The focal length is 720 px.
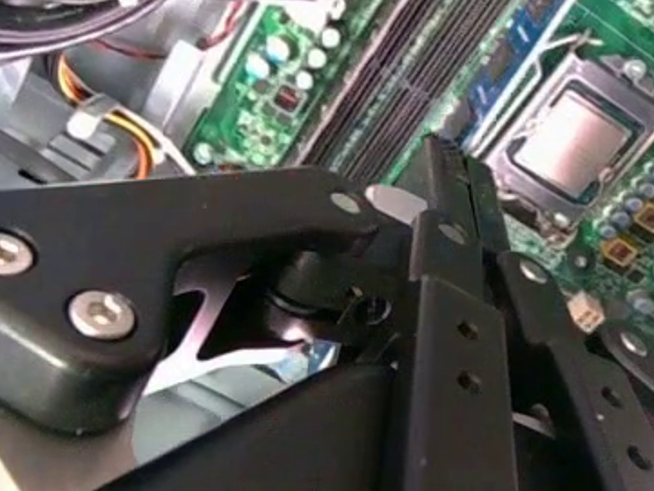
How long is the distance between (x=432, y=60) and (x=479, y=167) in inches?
3.74

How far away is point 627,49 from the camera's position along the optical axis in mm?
240

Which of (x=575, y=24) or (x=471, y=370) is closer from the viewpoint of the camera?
(x=471, y=370)

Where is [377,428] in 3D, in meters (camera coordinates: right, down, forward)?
(0.006, 0.021, 0.082)

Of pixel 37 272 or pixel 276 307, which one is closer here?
pixel 37 272

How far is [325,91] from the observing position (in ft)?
0.827

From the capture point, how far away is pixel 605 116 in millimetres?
248

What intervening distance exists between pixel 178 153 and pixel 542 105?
0.134m

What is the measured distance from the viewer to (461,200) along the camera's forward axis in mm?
144

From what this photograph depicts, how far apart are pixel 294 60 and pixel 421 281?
16.8cm

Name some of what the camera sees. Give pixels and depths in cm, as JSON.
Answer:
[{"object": "CPU socket", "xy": [577, 138], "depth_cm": 25.2}, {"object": "black slot rails", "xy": [432, 4], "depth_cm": 23.7}]

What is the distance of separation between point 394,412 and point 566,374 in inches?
1.14

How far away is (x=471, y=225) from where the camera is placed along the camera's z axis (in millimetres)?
137

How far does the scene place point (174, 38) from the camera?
27.3 cm

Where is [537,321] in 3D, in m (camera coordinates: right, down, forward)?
(0.034, 0.012, 0.114)

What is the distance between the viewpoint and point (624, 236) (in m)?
0.274

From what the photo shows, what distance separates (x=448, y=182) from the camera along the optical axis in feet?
0.490
